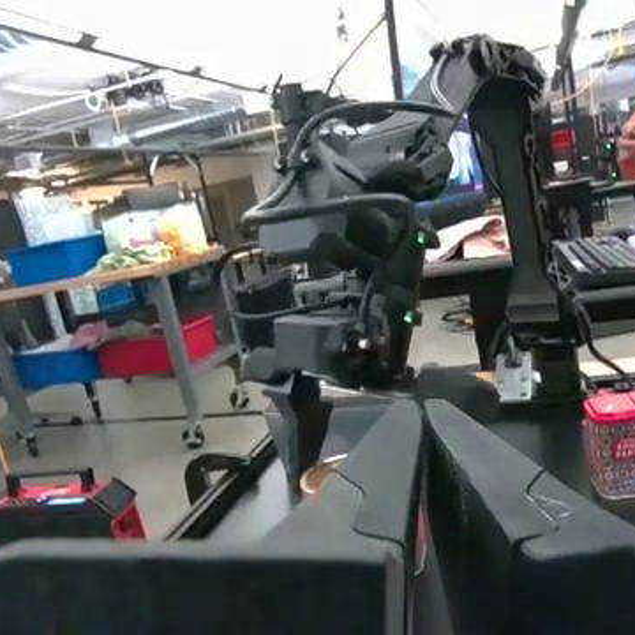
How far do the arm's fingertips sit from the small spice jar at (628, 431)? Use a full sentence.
From the end effector fingertips to the small spice jar at (628, 431) it is 436 mm.
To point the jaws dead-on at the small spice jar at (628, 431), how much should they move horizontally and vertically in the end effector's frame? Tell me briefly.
The gripper should go 210 mm right and 196 mm down.
